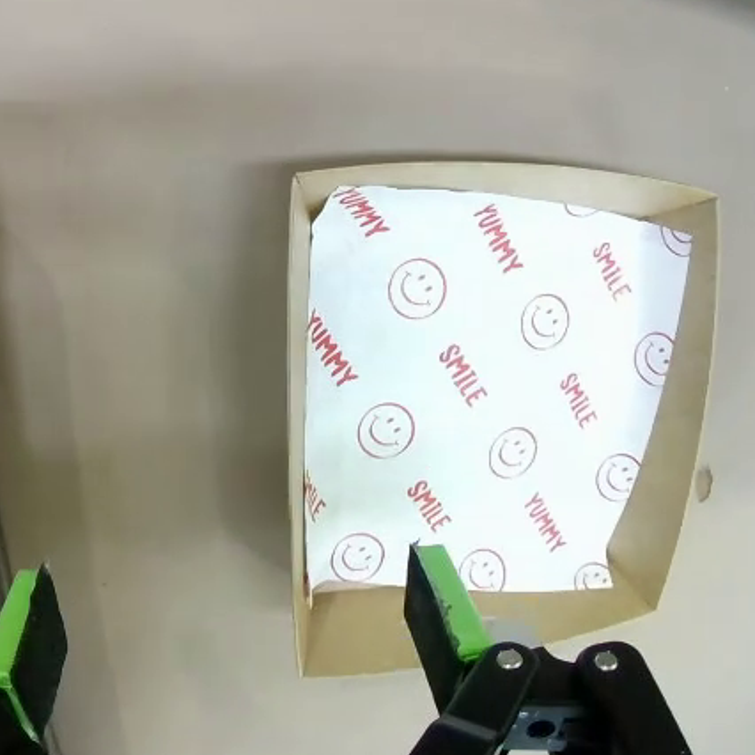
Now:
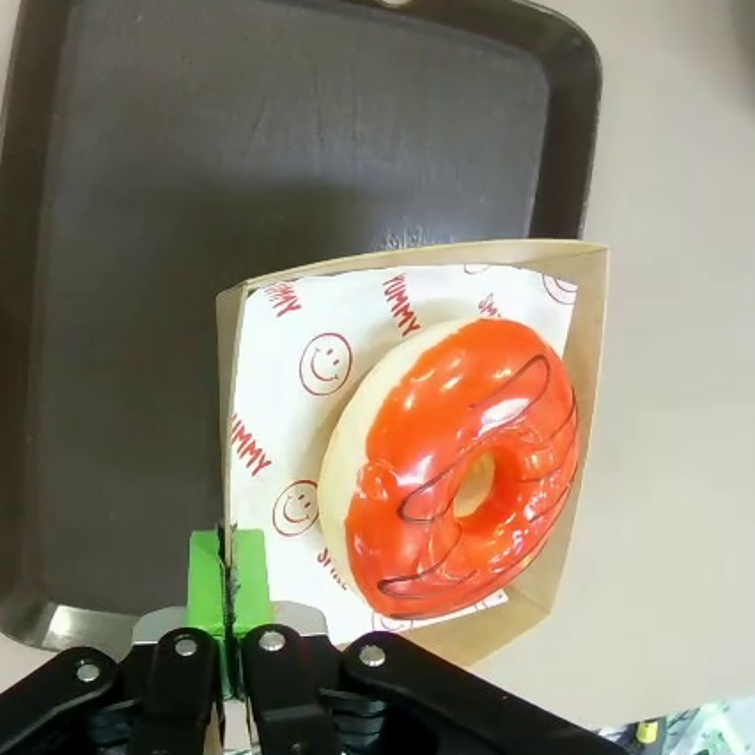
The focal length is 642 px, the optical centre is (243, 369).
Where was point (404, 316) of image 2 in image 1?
moved
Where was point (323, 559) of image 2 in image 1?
moved
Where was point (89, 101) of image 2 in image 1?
out of view
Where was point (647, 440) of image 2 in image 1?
[371, 723]
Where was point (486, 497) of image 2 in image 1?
out of view
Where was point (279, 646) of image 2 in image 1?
on the gripper
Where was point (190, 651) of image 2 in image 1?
on the gripper
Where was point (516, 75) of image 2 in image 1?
out of view
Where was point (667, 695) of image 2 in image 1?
out of view
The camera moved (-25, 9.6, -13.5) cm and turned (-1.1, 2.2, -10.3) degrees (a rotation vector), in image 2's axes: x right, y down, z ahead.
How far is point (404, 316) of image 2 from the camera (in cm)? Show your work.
Match in image 1: it moved, so can't triangulate
Depth by eye ≈ 15.7 cm
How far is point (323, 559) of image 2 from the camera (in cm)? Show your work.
Match in image 1: it moved, so can't triangulate
Depth by eye ≈ 17.5 cm
